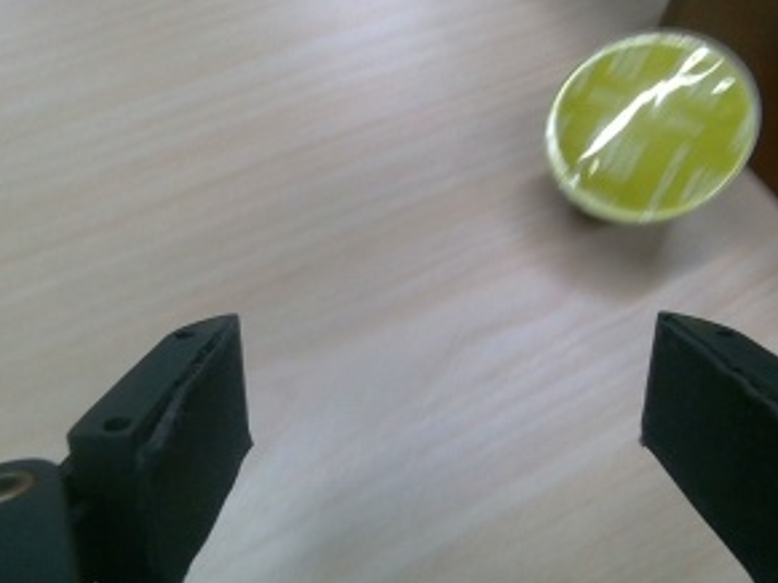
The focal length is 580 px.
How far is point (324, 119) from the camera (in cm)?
20.5
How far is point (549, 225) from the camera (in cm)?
18.3
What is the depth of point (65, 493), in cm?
6.2
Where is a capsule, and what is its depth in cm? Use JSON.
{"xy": [653, 127], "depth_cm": 15.4}
